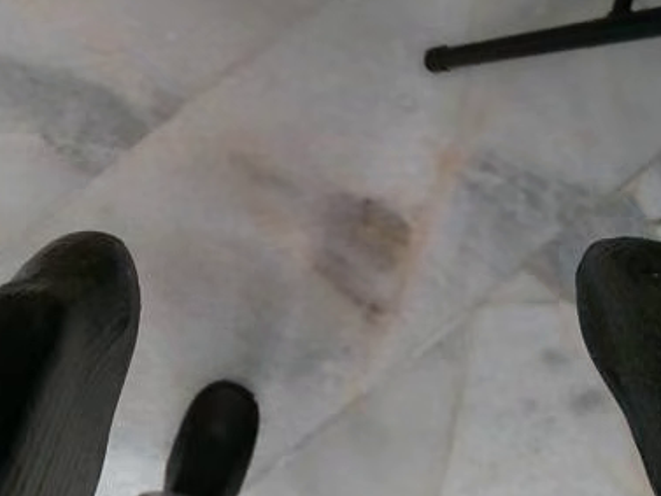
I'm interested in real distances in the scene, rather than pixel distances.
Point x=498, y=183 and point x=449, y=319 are 13.9 centimeters apart.
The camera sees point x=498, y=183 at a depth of 69.6 centimeters.
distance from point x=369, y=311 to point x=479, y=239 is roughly 12.6 centimeters
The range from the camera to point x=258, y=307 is 66.8 centimeters.
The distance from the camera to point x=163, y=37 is 67.0 centimeters.
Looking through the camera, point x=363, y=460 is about 67.1 centimeters away.
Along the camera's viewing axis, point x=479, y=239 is 69.1 centimeters out.
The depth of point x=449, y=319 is 68.4 centimeters.
